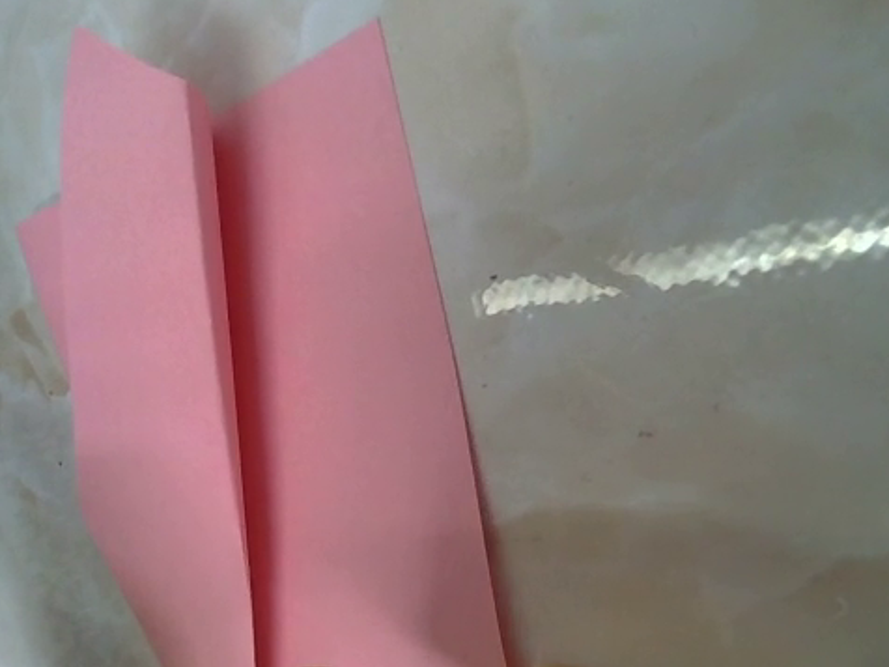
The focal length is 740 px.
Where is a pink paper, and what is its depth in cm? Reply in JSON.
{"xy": [144, 294], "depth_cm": 12.1}
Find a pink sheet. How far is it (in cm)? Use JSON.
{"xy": [365, 533], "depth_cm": 10.5}
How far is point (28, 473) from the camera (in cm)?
17.6
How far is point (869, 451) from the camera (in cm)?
6.2
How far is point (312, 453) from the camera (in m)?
0.107
